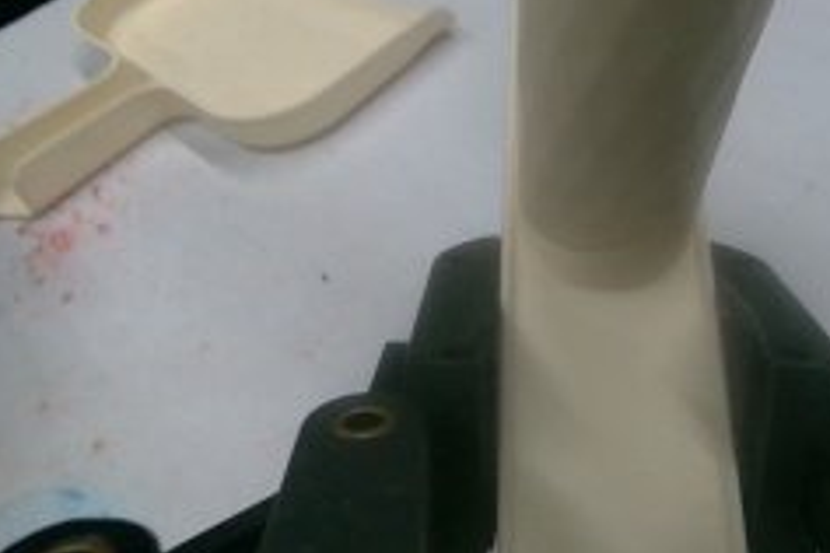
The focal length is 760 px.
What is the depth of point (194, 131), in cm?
31.6
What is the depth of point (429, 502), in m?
0.063
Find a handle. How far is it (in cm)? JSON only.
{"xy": [15, 180], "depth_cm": 28.8}
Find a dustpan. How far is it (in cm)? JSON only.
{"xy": [250, 47], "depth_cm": 34.9}
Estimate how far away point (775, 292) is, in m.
0.093
